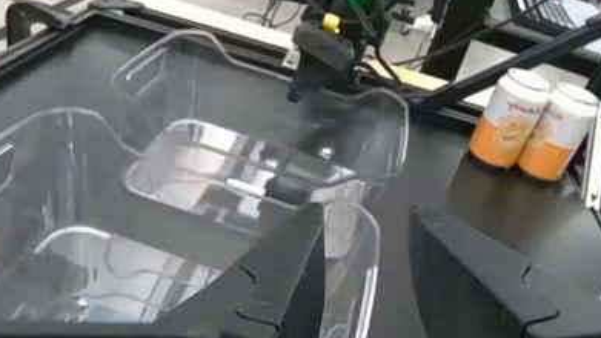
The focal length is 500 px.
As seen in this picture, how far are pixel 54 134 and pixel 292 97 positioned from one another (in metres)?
0.25

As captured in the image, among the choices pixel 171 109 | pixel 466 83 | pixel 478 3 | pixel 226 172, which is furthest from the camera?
pixel 478 3

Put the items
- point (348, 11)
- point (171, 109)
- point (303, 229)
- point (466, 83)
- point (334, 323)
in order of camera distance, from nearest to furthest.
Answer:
point (303, 229) < point (334, 323) < point (348, 11) < point (171, 109) < point (466, 83)

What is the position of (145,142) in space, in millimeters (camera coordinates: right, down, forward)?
(-166, -30, 542)

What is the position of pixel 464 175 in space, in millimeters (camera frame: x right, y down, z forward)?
(211, 9, 629)

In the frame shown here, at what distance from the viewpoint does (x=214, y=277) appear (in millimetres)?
412

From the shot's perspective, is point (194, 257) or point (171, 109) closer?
point (194, 257)

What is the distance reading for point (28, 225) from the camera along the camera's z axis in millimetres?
386

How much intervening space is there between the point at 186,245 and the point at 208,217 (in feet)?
0.13

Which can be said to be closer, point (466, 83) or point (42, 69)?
point (42, 69)

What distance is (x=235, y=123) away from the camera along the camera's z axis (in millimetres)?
609

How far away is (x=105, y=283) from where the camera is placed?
0.39 m

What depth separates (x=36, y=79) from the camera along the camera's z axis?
0.59 meters

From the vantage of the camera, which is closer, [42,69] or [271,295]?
[271,295]

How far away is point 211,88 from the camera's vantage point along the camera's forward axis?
668 millimetres

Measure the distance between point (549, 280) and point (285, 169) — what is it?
48.6cm

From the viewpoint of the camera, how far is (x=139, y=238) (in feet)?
1.41

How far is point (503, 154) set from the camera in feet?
2.15

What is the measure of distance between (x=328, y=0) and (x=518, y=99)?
0.30m

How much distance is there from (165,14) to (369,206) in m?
0.48

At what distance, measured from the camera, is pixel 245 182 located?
1.704 ft

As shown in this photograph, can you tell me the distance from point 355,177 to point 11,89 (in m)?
0.40

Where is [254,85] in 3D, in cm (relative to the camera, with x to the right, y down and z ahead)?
(-6.4, -11.8, 69.9)
